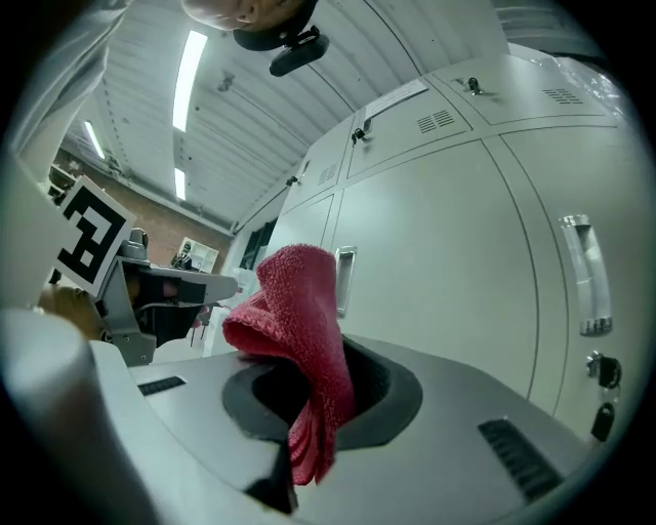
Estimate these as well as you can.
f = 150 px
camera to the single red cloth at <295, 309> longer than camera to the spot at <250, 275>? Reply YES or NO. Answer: NO
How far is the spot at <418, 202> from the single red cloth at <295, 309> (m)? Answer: approx. 0.20 m
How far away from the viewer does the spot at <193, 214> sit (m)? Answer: approx. 3.27 m
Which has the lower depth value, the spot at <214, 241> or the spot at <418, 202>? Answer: the spot at <418, 202>
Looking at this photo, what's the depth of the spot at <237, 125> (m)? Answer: approx. 1.38 m
